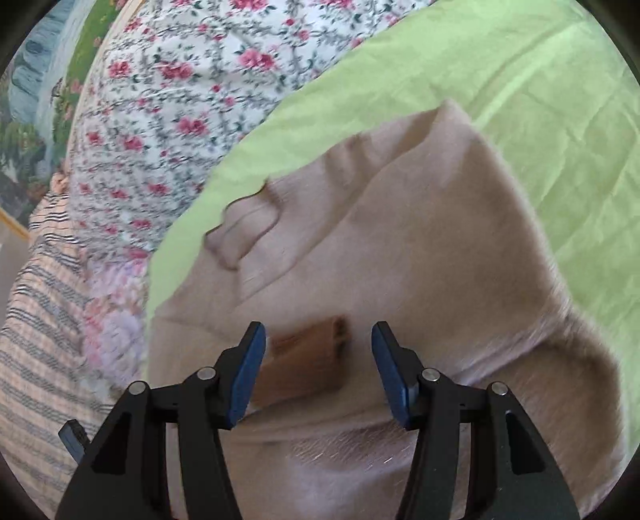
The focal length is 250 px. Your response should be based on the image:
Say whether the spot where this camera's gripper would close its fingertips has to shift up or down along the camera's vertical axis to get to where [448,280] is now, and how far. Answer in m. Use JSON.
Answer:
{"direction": "up", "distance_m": 0.029}

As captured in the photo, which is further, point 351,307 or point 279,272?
point 279,272

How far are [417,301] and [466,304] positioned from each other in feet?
0.095

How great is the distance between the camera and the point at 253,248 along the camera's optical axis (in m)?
0.240

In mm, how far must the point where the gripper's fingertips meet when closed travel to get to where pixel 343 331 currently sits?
22

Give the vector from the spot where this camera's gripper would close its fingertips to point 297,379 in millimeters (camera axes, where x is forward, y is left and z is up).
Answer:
(1, 12, -29)

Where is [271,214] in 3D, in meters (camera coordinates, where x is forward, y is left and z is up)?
(0.251, 0.047, 0.052)

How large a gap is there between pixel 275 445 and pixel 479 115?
0.278 meters

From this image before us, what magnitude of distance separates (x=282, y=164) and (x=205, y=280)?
6.92 inches

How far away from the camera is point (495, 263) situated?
0.087 metres

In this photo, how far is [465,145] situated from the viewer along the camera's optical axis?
114 millimetres

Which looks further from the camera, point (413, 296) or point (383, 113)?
point (383, 113)

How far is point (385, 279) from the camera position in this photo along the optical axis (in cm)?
14.2

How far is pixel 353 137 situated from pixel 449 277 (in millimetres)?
140

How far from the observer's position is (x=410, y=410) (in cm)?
6.5

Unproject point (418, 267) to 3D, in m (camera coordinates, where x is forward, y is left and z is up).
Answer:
(0.127, -0.056, -0.002)

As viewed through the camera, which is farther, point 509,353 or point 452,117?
point 452,117

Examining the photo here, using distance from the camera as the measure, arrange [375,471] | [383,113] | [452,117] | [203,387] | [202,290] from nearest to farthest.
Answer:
[203,387] → [375,471] → [452,117] → [383,113] → [202,290]

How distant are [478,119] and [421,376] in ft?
0.572

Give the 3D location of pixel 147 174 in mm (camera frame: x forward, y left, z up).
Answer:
(340, 300, 161)

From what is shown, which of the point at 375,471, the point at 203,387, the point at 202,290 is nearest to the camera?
the point at 203,387

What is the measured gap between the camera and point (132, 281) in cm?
50.9

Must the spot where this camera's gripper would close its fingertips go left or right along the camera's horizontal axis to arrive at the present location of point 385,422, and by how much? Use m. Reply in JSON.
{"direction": "right", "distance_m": 0.032}

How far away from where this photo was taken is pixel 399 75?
7.05 inches

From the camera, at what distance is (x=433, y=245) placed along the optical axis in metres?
0.124

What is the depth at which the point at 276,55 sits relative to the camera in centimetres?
23.4

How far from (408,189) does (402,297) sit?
0.221 ft
